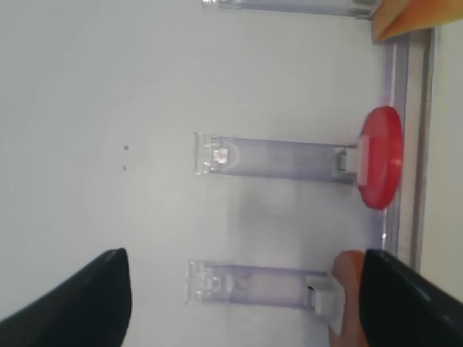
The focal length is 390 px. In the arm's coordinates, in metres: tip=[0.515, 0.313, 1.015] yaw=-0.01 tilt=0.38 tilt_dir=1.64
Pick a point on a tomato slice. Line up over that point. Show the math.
Tomato slice: pixel (383, 156)
Spot straight below the gripper: (249, 206)
Gap right in the picture: about 0.101 m
Gap up in the picture: about 0.042 m
Picture right, in the arm's axes = (cos(yaw), sin(yaw)) = (cos(-0.01), sin(-0.01)) = (1.000, -0.010)
Picture up, in the arm's axes = (-sin(yaw), cos(yaw)) = (0.010, 1.000)
Move = gap right * picture right + gap up * picture up = 0.101 * (1.000, -0.010) + 0.042 * (0.010, 1.000) = (0.101, 0.041) m
New position = tip + move = (0.515, 0.313) + (0.101, 0.041) = (0.616, 0.354) m
Length of the move = sqrt(0.101^2 + 0.041^2) = 0.109 m
Lined up already (within 0.02 m)? 0.109 >= 0.02, so no
